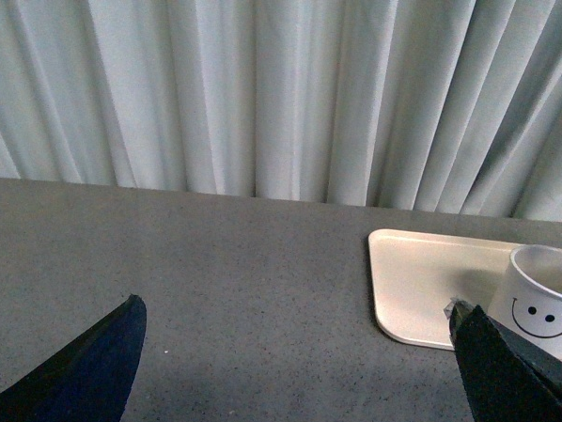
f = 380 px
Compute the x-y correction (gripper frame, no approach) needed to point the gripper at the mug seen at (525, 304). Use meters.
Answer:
Go 0.252 m to the right and 0.176 m down.
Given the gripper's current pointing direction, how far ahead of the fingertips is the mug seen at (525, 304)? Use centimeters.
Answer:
Estimated 20.2 cm.
